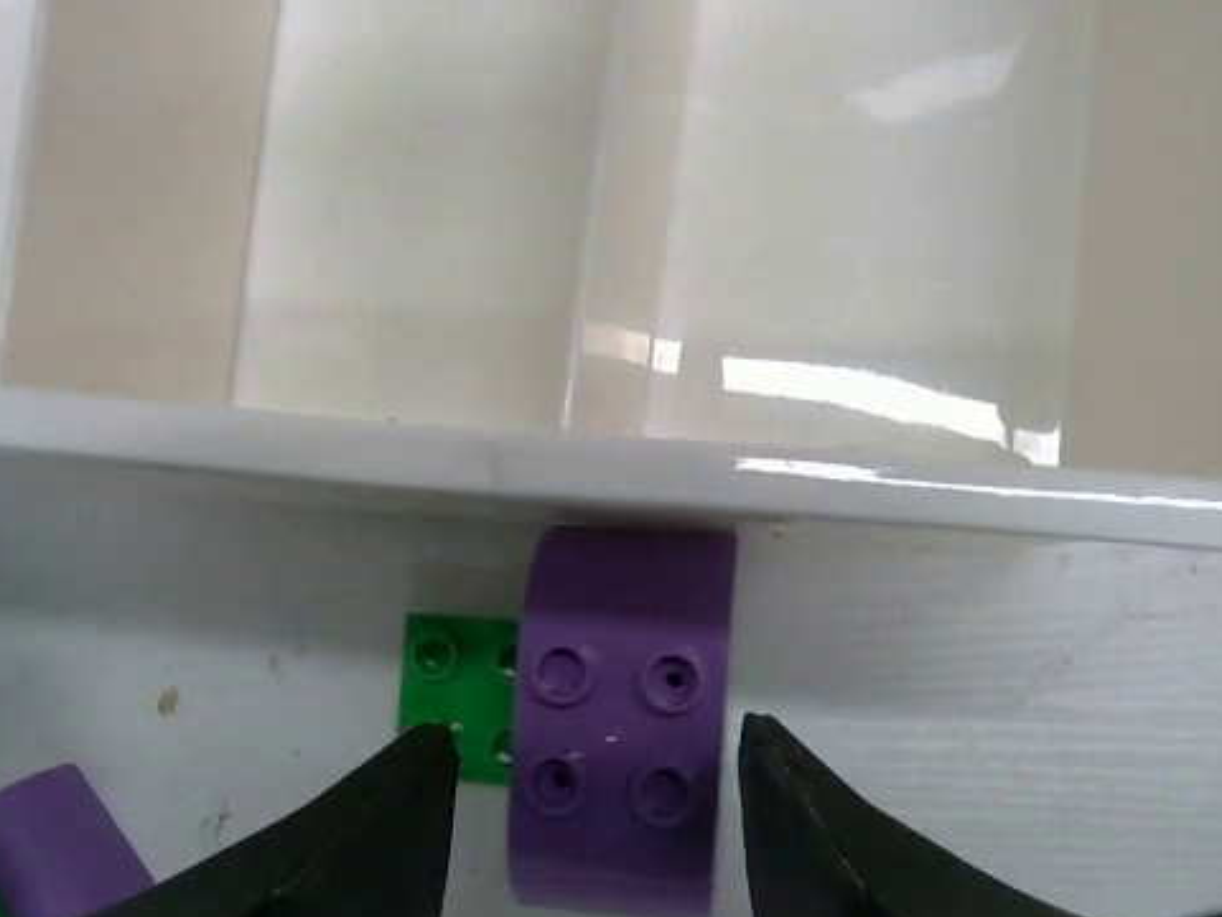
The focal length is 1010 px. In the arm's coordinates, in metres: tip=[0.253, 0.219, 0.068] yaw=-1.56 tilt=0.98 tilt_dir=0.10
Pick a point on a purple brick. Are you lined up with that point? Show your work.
Purple brick: at (622, 627)
Spot straight below the gripper: (596, 741)
Offset right in the picture ~ 0.005 m
Offset up in the picture ~ 0.017 m
Picture right, in the arm's axes = (cos(yaw), sin(yaw)) = (cos(-1.56), sin(-1.56)) = (0.011, -1.000)
Picture up, in the arm's axes = (-sin(yaw), cos(yaw)) = (1.000, 0.011)
Move = offset right * picture right + offset up * picture up = 0.005 * (0.011, -1.000) + 0.017 * (1.000, 0.011) = (0.017, -0.005) m
New position = tip + move = (0.253, 0.219) + (0.017, -0.005) = (0.270, 0.214) m
Length of the move = sqrt(0.017**2 + (-0.005)**2) = 0.018 m
Lined up (within 0.02 m)? 0.018 < 0.02, so yes
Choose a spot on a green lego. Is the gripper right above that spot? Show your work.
Green lego: at (459, 655)
Spot straight below the gripper: (596, 741)
Offset right in the picture ~ -0.033 m
Offset up in the picture ~ 0.015 m
Picture right, in the arm's axes = (cos(yaw), sin(yaw)) = (cos(-1.56), sin(-1.56)) = (0.011, -1.000)
Picture up, in the arm's axes = (-sin(yaw), cos(yaw)) = (1.000, 0.011)
Move = offset right * picture right + offset up * picture up = -0.033 * (0.011, -1.000) + 0.015 * (1.000, 0.011) = (0.015, 0.033) m
New position = tip + move = (0.253, 0.219) + (0.015, 0.033) = (0.268, 0.252) m
Length of the move = sqrt(0.015**2 + 0.033**2) = 0.036 m
Lined up (within 0.02 m)? 0.036 >= 0.02, so no
